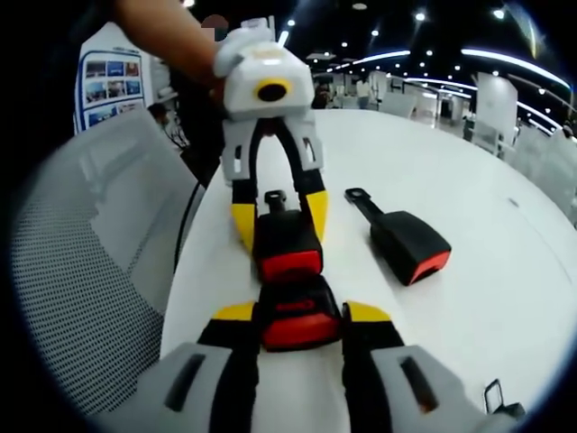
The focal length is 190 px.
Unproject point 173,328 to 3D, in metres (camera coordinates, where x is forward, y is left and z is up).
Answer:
(0.113, 0.099, -0.088)

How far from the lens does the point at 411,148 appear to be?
1.448 ft

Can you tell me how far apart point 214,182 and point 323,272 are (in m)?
0.271

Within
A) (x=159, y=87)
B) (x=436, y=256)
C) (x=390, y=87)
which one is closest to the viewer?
(x=436, y=256)

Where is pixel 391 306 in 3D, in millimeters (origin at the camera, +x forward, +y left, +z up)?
(120, -73, -65)

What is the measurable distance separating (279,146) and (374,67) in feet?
21.359

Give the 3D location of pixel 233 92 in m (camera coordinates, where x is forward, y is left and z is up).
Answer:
(0.118, 0.047, 0.099)

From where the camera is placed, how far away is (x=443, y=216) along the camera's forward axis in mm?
196

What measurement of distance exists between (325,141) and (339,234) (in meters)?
0.386

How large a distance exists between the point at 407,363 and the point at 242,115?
197 mm

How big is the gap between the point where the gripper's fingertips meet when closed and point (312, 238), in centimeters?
5.3

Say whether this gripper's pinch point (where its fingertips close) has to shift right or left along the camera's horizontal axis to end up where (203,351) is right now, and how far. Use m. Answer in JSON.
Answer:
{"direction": "left", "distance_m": 0.039}

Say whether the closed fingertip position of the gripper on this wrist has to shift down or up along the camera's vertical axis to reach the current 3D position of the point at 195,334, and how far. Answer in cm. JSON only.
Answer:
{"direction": "down", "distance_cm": 2.5}

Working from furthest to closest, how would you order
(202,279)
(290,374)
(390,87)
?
(390,87) → (202,279) → (290,374)

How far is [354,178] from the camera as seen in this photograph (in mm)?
294

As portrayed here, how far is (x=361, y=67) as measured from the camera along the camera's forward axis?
14.151 feet

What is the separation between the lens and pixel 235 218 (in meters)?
0.164

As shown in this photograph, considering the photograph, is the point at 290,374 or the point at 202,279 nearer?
the point at 290,374

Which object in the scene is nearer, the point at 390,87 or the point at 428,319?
the point at 428,319

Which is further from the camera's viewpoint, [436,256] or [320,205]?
[320,205]

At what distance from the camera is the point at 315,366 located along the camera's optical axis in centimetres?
9.3

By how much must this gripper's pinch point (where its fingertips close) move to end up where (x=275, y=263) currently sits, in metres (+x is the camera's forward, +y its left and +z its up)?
(0.005, 0.018, 0.031)

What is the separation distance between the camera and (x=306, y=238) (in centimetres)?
14.7

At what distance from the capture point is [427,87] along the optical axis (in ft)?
12.011

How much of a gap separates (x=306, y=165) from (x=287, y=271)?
98 millimetres

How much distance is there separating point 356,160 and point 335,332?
1.120ft

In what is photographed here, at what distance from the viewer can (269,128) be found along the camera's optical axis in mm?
184
